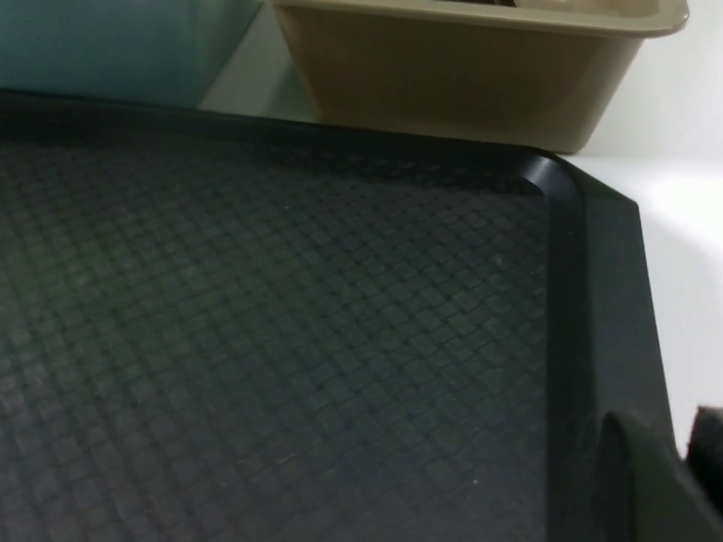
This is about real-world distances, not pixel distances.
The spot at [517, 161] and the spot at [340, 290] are 13.3 cm apart.
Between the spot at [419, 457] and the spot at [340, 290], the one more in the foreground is the spot at [419, 457].
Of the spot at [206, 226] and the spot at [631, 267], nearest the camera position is the spot at [631, 267].
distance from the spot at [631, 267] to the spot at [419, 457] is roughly 11.6 cm
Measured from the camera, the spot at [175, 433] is 25.7 cm away.
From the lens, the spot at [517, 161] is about 37.2 cm away.
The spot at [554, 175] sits 35.6 cm from the camera.
